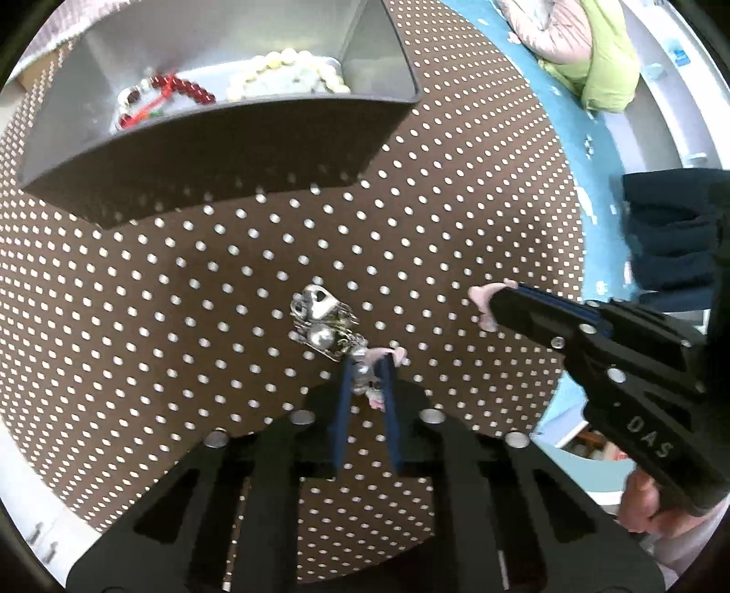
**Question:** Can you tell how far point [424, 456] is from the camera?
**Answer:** 65mm

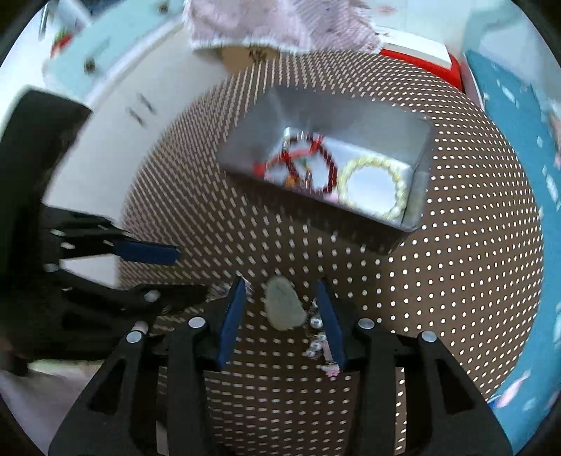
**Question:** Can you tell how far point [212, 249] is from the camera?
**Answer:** 200mm

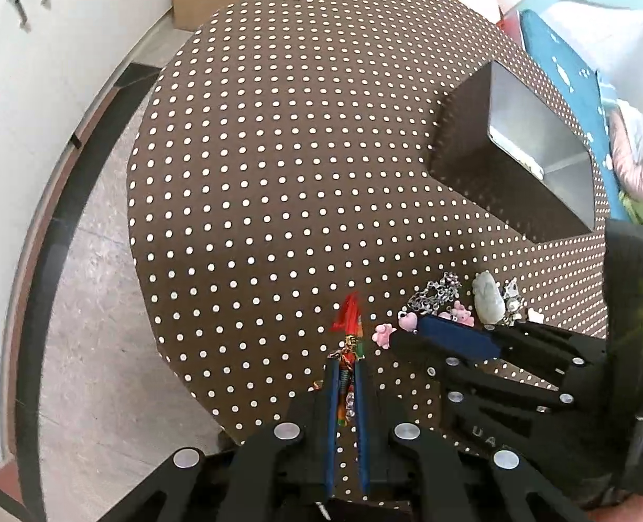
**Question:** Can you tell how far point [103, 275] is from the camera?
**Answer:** 765mm

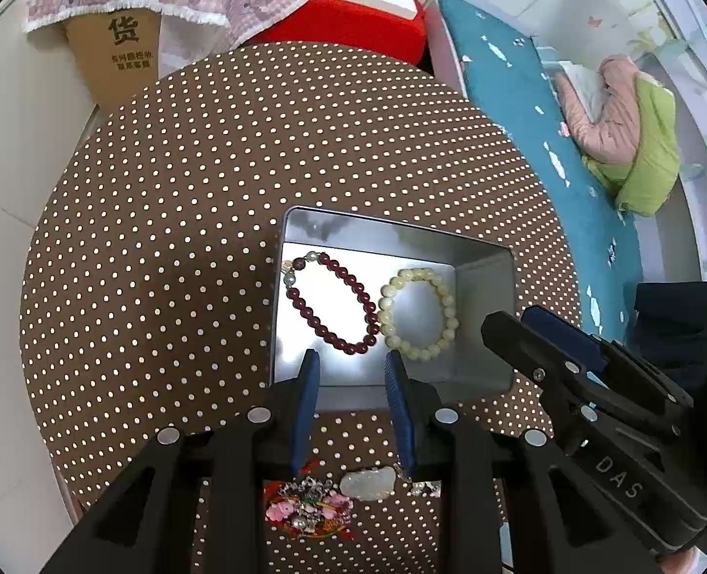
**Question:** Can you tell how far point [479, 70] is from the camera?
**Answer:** 684mm

